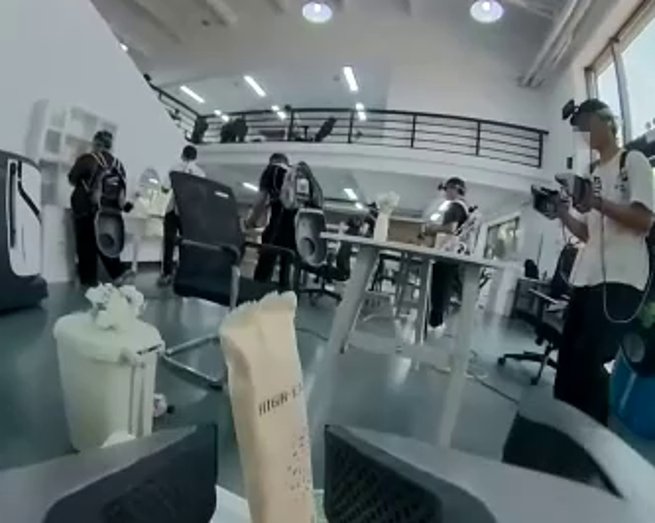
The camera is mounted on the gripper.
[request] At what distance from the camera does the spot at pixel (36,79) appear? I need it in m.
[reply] 1.898 m
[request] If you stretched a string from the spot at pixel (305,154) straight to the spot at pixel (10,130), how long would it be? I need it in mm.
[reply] 4843 mm
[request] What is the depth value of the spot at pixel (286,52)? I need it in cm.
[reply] 564.3 cm
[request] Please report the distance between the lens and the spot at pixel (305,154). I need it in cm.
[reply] 580.9 cm
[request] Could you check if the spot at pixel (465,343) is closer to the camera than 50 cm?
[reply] No
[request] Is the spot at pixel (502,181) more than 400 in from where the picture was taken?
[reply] No
